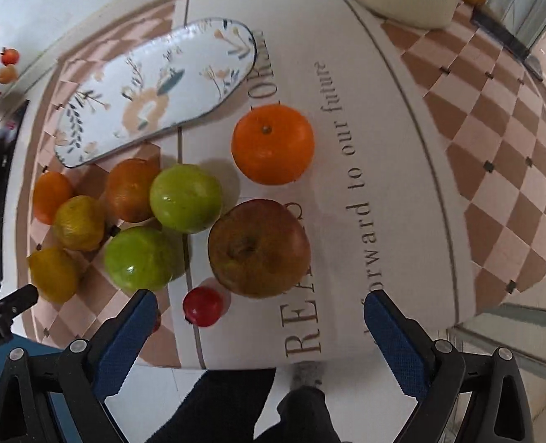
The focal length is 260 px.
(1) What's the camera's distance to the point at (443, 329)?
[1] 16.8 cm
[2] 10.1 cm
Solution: 1
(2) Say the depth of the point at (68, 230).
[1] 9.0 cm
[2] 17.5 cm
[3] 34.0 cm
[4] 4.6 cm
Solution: 2
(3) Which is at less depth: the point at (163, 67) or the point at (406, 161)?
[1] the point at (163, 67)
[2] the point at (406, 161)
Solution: 2
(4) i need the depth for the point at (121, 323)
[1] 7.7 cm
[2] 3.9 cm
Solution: 1
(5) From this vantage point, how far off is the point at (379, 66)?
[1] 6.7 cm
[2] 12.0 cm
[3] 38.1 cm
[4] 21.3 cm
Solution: 4
